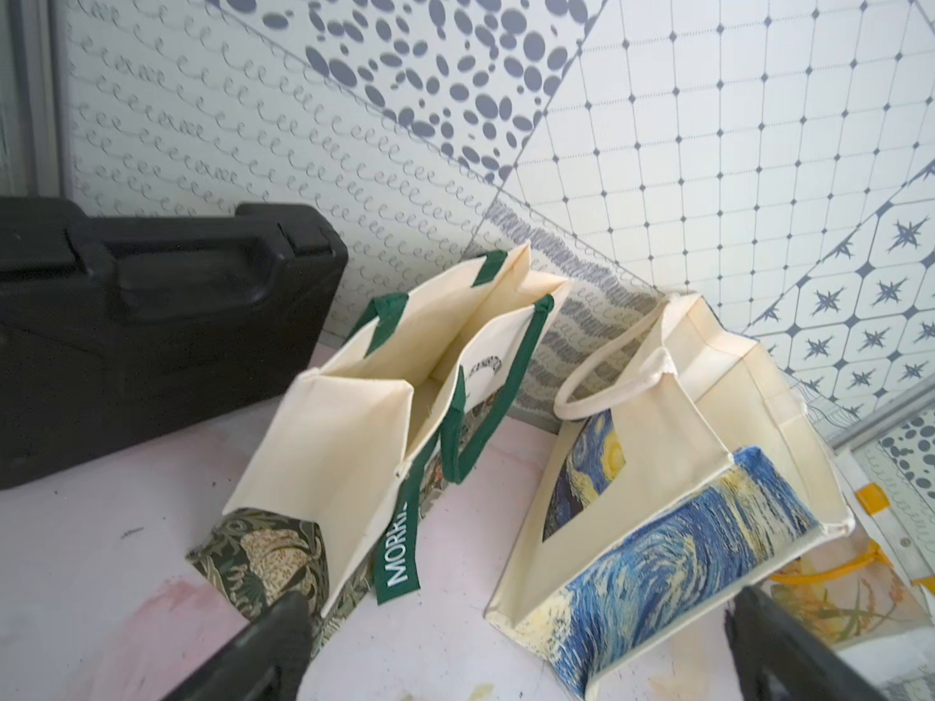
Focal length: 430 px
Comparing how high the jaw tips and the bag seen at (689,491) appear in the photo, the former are lower.
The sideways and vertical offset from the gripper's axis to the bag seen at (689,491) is 12.2 cm right and 12.7 cm down.
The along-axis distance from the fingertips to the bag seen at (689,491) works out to 18.0 cm.
